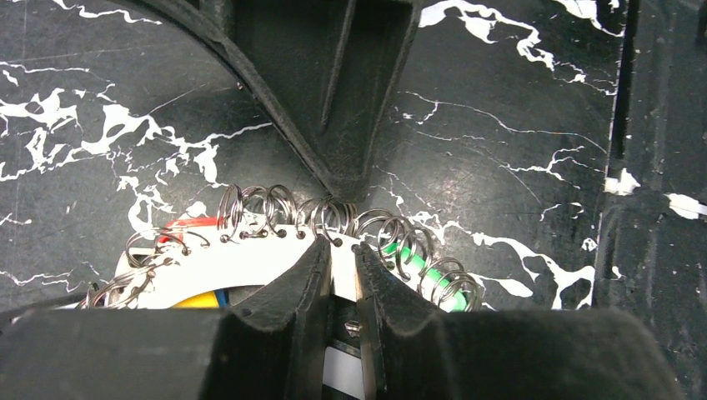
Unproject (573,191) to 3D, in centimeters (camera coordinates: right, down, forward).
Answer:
(11.1, -0.6, 17.5)

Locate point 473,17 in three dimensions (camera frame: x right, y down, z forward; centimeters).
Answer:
(7.1, -10.4, 19.8)

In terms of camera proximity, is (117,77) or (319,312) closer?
(319,312)

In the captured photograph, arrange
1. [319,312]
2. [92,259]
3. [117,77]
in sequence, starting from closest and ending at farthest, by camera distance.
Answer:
1. [319,312]
2. [92,259]
3. [117,77]

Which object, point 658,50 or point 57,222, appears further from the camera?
point 658,50

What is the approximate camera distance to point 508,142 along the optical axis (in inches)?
7.10

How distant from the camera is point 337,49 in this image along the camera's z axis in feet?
0.385

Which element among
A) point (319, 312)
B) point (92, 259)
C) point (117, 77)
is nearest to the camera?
point (319, 312)

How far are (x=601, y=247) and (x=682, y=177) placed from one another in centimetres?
6.0

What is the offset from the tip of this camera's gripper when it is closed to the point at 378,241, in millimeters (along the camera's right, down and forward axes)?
(17, -1, 15)

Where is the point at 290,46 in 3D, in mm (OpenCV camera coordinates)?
(-18, -51, 116)

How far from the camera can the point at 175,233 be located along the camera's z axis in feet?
0.521

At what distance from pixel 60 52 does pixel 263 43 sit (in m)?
0.146

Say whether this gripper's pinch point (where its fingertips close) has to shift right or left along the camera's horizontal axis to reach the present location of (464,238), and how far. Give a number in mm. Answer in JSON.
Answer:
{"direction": "right", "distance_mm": 57}

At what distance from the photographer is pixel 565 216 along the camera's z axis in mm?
172

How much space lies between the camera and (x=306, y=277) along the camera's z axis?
98 millimetres

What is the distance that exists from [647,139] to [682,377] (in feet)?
0.376

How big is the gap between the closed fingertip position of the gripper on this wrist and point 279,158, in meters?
0.056

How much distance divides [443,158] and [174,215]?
13.0 centimetres

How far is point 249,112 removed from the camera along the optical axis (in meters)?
0.180

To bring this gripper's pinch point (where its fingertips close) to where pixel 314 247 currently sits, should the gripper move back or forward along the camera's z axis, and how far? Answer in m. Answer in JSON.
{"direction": "back", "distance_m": 0.021}

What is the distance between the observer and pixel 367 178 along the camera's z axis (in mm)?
146

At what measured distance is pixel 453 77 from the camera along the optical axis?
18.9 centimetres

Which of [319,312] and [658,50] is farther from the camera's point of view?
[658,50]

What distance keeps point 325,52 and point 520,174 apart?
114 millimetres

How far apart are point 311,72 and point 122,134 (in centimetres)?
11.2

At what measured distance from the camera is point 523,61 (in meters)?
0.192
